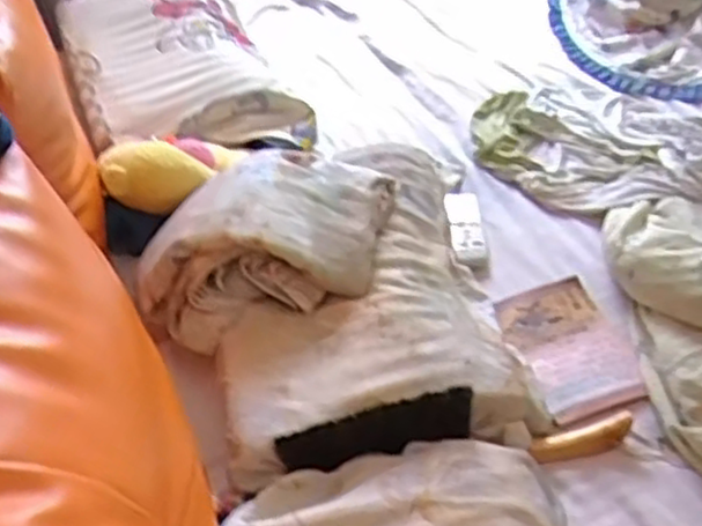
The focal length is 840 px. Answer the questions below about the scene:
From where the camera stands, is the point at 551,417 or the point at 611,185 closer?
the point at 551,417

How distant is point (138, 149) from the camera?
122.0 centimetres

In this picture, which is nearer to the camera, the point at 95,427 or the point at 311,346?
the point at 95,427

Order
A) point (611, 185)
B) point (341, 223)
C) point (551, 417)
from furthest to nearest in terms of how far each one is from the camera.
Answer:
point (611, 185), point (341, 223), point (551, 417)

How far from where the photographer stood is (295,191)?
1164 millimetres

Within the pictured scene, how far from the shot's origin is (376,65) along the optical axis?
1658mm

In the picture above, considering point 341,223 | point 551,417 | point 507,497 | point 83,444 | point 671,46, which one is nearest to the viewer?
point 83,444

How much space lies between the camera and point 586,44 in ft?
5.372

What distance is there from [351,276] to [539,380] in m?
0.274

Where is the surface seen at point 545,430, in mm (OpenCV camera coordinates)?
(231, 199, 993)

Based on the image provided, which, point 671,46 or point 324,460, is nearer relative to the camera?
point 324,460

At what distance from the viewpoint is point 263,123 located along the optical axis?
1.481 meters

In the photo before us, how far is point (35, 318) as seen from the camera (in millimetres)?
656

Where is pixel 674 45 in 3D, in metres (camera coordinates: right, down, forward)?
(0.608, -0.408, 1.567)

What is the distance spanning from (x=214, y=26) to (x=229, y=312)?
0.787 meters

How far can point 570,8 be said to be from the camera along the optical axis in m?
1.726

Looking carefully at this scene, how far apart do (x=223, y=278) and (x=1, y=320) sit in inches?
18.52

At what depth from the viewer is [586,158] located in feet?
4.486

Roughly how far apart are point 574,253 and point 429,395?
418 mm

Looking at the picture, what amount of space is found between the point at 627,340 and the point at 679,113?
0.501 metres

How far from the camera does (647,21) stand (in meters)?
1.600

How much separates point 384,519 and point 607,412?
1.090 feet

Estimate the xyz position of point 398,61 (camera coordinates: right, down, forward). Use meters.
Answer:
(0.094, -0.401, 1.665)
